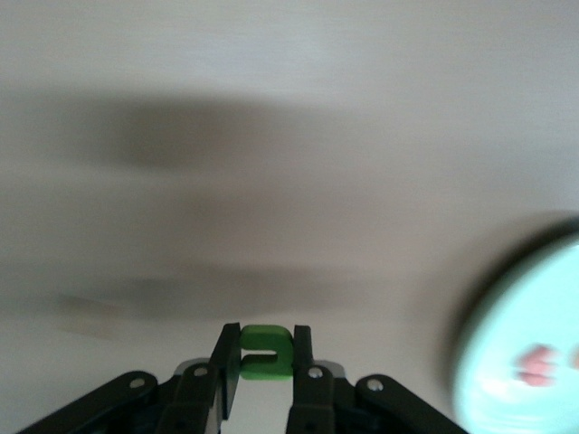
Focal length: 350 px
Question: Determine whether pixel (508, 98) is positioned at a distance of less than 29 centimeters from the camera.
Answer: yes

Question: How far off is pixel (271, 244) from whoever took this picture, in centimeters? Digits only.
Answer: 19.8

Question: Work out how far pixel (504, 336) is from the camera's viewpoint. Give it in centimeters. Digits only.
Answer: 23.7

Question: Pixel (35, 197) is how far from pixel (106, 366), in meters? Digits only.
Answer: 0.107

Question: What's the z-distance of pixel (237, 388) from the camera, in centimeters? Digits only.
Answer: 22.8

